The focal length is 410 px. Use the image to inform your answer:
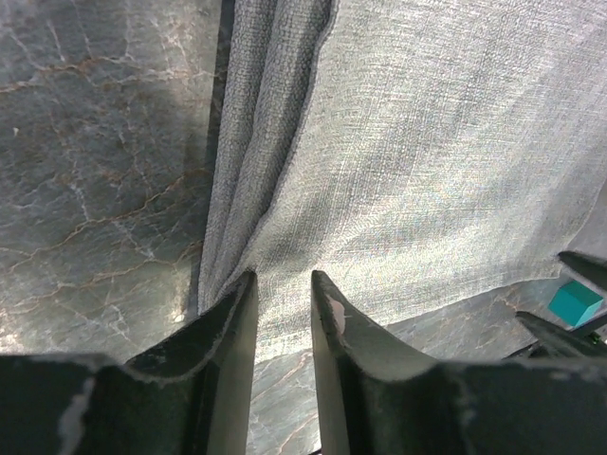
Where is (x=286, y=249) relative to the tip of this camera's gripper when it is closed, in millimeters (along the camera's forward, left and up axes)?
(3, -2, 11)

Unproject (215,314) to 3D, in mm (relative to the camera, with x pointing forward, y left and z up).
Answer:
(100, 22, -21)

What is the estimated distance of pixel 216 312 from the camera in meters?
0.102

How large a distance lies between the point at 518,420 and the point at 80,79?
0.102 m

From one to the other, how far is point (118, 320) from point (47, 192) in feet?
0.168

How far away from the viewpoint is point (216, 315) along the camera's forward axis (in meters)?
0.100

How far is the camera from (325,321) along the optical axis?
0.098 meters

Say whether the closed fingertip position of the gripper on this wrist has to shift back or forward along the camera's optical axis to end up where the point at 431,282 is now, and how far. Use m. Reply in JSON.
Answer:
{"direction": "forward", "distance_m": 0.074}

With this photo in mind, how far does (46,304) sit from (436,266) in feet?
0.577

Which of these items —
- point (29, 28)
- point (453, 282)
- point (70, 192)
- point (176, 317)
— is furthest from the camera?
point (453, 282)

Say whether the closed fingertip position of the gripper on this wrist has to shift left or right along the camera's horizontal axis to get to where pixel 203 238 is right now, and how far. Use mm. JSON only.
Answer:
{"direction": "left", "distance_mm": 25}

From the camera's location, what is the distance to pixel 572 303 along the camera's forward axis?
1.156ft

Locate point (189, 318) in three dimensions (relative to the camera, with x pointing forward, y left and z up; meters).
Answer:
(0.149, 0.042, -0.033)

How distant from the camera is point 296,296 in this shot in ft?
0.559

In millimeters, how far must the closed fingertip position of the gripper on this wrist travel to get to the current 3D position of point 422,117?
79

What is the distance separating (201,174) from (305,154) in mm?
34

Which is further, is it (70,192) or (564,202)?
(564,202)

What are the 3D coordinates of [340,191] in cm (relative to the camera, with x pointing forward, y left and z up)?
(15.1, -1.3, 1.3)

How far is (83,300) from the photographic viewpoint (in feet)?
0.399

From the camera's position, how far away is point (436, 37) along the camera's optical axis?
0.445 ft

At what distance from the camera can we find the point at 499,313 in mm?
314

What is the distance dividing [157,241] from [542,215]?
227 mm

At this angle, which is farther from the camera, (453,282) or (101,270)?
(453,282)

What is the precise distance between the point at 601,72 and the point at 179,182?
0.689 feet

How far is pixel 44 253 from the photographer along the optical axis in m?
0.108

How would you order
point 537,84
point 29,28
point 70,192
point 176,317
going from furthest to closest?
point 537,84, point 176,317, point 70,192, point 29,28

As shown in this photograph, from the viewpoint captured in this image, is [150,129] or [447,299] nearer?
[150,129]
